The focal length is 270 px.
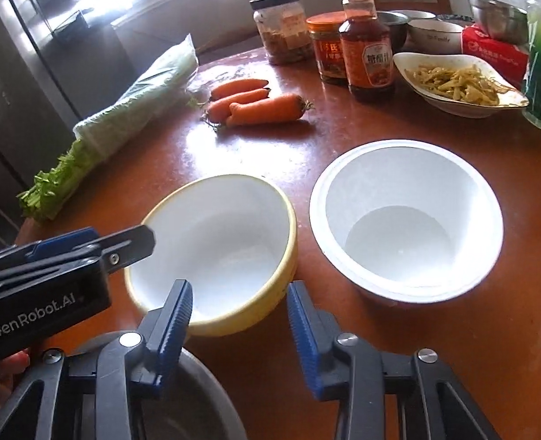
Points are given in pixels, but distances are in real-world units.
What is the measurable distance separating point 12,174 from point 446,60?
1520 millimetres

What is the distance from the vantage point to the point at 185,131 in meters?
0.369

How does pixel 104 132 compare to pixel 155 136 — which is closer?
pixel 104 132

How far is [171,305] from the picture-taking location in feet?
0.312

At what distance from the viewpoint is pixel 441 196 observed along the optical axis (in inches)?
6.16

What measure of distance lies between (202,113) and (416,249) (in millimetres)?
362

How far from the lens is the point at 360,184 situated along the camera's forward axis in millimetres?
170

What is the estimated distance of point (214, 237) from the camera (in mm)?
203

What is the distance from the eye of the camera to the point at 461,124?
0.236 m

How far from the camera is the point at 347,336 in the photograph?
0.264ft

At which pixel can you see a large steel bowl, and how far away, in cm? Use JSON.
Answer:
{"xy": [180, 422], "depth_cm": 12.8}

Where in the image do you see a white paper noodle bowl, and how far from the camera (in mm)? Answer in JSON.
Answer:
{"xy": [406, 218], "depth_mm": 178}

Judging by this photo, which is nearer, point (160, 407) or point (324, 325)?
point (324, 325)

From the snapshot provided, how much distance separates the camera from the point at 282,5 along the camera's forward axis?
37.4cm

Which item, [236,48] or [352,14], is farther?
[236,48]

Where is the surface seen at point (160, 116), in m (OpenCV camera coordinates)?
(-0.195, -0.186, 0.438)

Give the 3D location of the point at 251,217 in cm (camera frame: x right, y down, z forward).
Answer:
(-1.3, -0.2, 19.3)

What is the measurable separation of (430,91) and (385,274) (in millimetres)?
241

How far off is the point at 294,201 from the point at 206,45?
1190 mm
